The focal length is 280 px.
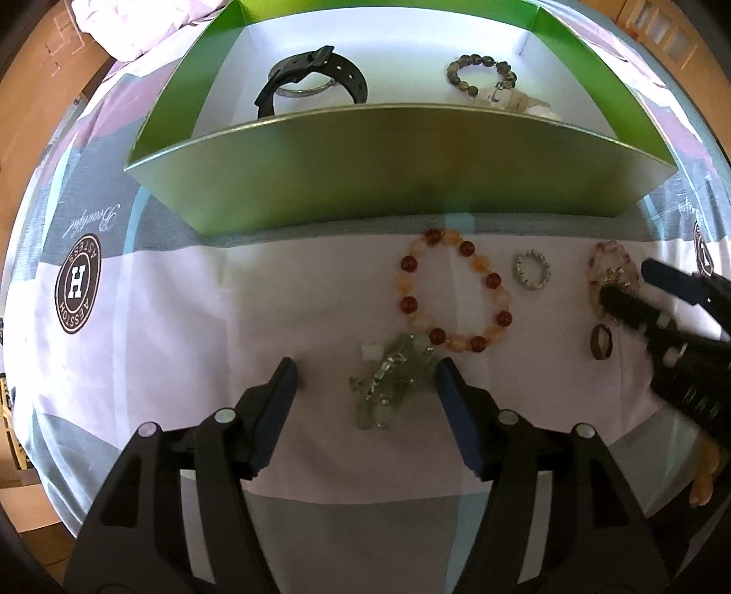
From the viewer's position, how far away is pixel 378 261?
13.5 centimetres

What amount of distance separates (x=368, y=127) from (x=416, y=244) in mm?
70

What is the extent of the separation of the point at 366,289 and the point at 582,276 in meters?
0.130

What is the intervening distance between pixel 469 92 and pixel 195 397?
10.67 inches

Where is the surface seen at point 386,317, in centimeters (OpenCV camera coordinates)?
(1.0, 1.2, 12.9)

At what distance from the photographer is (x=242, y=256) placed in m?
0.137

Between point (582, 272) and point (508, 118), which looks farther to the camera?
point (582, 272)

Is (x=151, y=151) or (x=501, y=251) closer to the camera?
(x=151, y=151)

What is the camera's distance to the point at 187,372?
12.4 centimetres

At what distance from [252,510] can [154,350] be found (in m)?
0.105

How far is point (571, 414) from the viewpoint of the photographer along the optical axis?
11.4cm

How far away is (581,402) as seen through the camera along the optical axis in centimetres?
11.5

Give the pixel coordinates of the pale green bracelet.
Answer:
(392, 379)

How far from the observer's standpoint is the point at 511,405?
11.8 centimetres

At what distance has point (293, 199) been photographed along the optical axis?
4.54 inches

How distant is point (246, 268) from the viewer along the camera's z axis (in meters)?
0.136

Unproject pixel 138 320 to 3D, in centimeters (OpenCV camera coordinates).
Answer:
(-13.9, 1.8, 13.0)

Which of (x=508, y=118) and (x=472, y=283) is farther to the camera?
(x=472, y=283)
